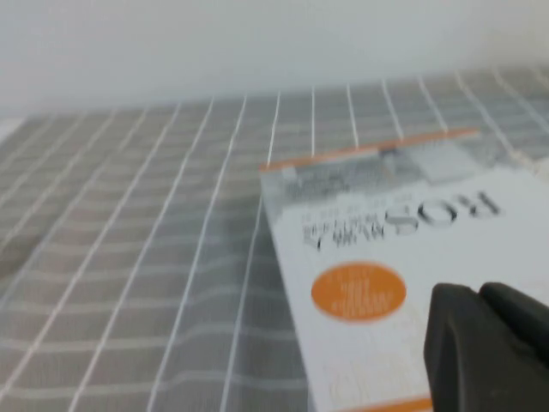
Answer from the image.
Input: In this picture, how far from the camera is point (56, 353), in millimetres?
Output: Close to 360 mm.
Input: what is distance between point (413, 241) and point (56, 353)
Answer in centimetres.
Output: roughly 25.1 cm
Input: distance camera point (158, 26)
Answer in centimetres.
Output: It's about 74.0 cm away.
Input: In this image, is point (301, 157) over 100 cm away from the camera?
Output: no
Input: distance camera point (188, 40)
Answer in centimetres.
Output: It's roughly 74.6 cm from the lens.
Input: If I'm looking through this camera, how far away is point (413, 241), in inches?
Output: I'd say 12.6 in.
